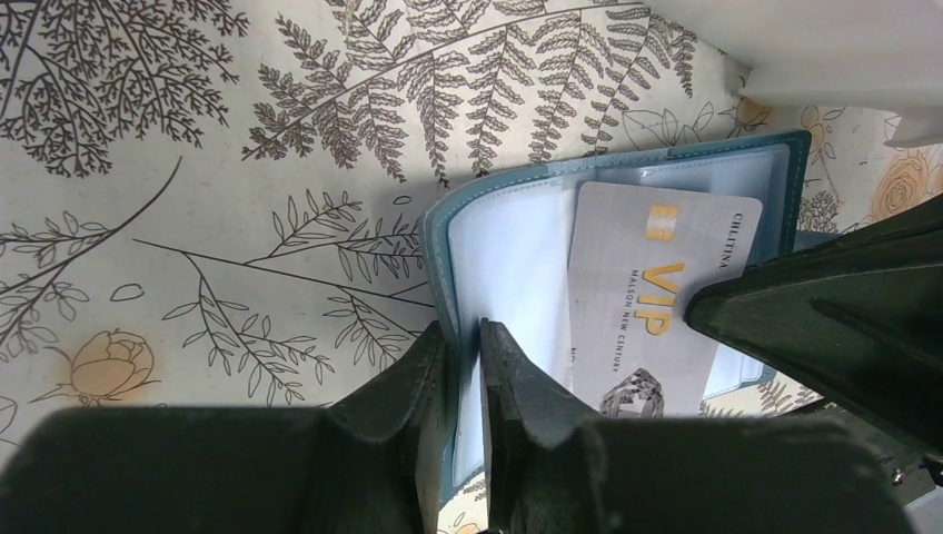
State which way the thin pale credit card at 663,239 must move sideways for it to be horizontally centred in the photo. Left.
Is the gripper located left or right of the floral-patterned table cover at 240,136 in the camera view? Right.
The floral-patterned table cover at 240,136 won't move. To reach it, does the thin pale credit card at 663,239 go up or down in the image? Up.
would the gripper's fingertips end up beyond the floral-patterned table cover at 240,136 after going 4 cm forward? Yes.
